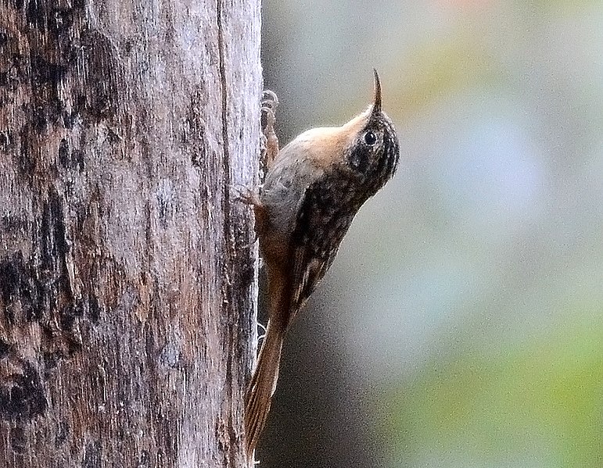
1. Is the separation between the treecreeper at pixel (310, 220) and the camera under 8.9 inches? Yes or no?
No.
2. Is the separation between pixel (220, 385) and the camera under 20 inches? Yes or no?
Yes.
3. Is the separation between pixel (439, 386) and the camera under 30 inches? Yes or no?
Yes.
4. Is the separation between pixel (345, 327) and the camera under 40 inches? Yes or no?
Yes.
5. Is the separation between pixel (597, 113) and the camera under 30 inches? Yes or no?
Yes.
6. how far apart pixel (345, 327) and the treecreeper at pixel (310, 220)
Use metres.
0.136 metres.
